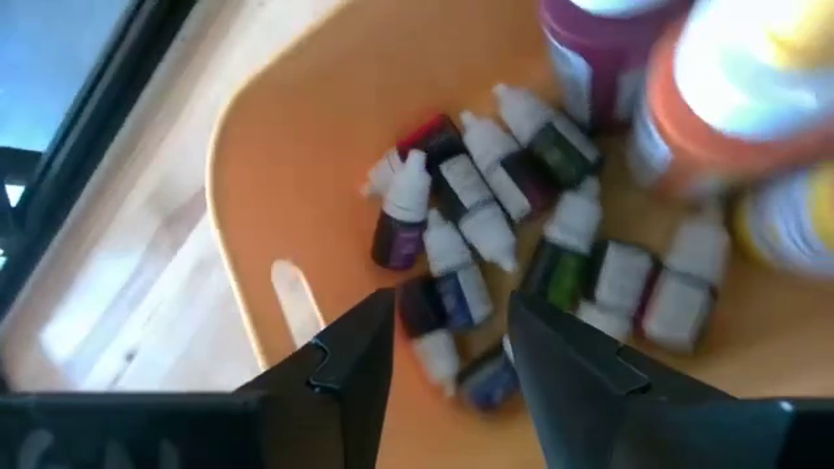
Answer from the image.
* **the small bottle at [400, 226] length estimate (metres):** 0.048
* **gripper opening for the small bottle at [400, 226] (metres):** 0.018
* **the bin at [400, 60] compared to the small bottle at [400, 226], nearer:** bin
